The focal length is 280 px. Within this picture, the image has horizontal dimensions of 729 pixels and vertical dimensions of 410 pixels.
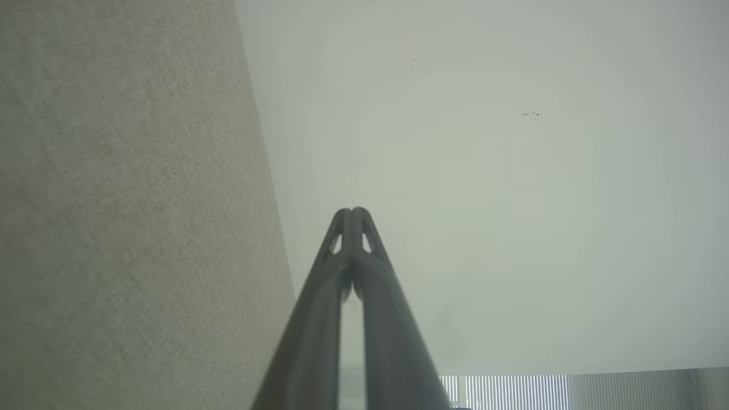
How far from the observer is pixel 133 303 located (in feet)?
0.530

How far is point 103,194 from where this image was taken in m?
0.143

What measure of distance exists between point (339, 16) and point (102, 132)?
1.472 ft

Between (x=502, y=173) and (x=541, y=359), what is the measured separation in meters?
0.715

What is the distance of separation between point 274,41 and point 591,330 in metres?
1.186

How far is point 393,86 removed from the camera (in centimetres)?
54.1

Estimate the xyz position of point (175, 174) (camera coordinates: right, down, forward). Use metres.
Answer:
(-0.132, -0.016, 0.195)

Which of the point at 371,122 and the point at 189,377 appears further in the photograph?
the point at 371,122

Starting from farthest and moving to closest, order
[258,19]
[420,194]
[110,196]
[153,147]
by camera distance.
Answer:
[420,194] > [258,19] > [153,147] > [110,196]

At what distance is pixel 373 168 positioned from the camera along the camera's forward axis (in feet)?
2.107

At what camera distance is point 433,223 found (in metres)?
0.717

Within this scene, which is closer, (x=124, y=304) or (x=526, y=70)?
(x=124, y=304)

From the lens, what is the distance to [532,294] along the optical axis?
31.65 inches

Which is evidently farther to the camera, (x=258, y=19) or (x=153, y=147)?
(x=258, y=19)

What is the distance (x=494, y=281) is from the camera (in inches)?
30.67

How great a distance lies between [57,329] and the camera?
4.74 inches

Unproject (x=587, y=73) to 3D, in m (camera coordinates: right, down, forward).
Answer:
(0.423, -0.231, 0.501)

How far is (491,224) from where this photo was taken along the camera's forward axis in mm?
701

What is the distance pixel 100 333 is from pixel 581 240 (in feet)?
2.996

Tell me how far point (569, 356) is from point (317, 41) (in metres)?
1.193

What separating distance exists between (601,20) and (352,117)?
0.470m

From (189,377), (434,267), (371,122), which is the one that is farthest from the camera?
(434,267)

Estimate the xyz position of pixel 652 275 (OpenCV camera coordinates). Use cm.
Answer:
(80.4, 21.8, 72.1)
